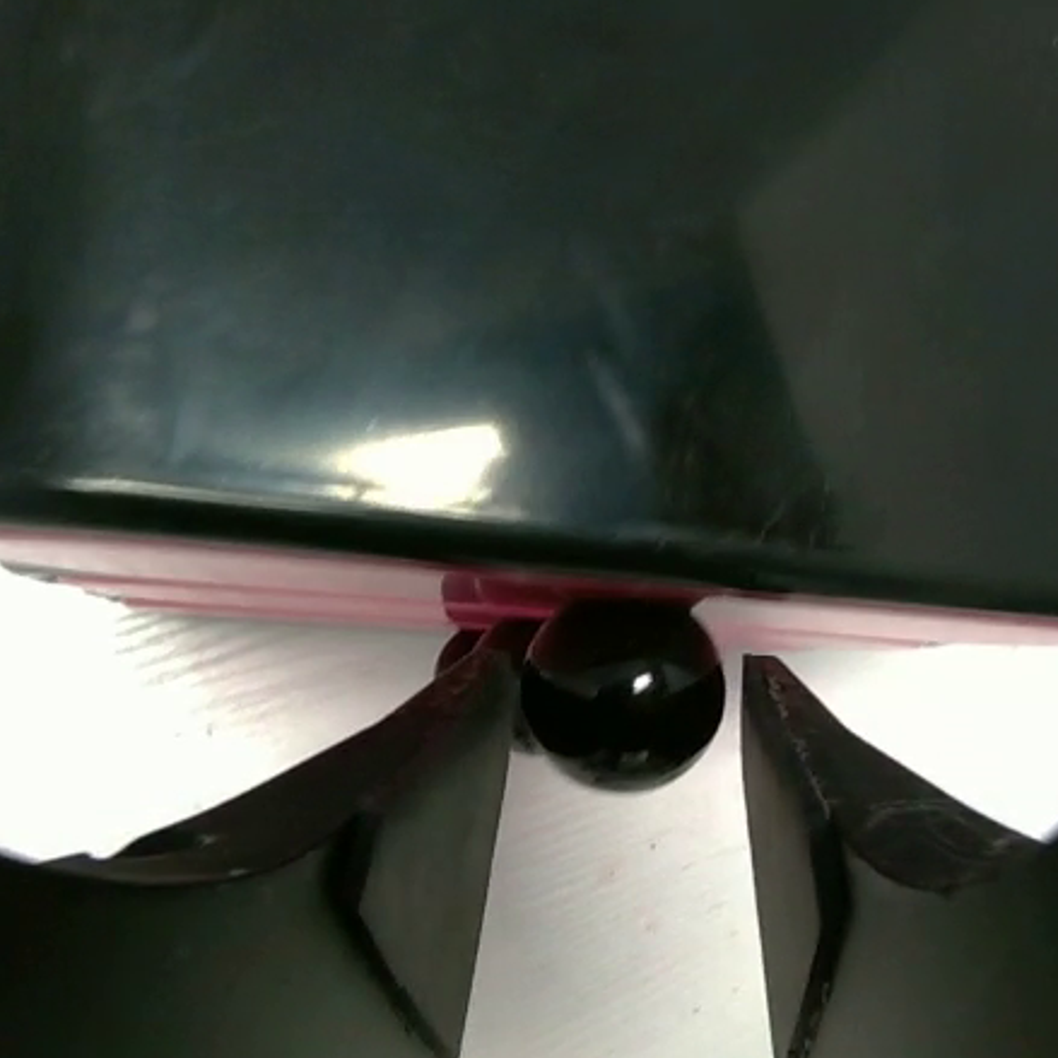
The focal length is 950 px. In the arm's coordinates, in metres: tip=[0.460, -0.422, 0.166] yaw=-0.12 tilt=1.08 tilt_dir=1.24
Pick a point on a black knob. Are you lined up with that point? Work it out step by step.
Black knob: pixel (622, 673)
Going straight down, the gripper lands at: (622, 674)
Offset right in the picture ≈ -0.005 m
Offset up in the picture ≈ -0.001 m
Picture right, in the arm's axes = (cos(yaw), sin(yaw)) = (cos(-0.12), sin(-0.12)) = (0.993, -0.120)
Picture up, in the arm's axes = (-sin(yaw), cos(yaw)) = (0.120, 0.993)
Move = offset right * picture right + offset up * picture up = -0.005 * (0.993, -0.120) + (-0.001) * (0.120, 0.993) = (-0.005, 0.000) m
Goal = tip + move = (0.460, -0.422) + (-0.005, 0.000) = (0.455, -0.422) m
Length of the move = sqrt((-0.005)^2 + 0.000^2) = 0.005 m
Lined up (within 0.02 m)? 0.005 < 0.02, so yes
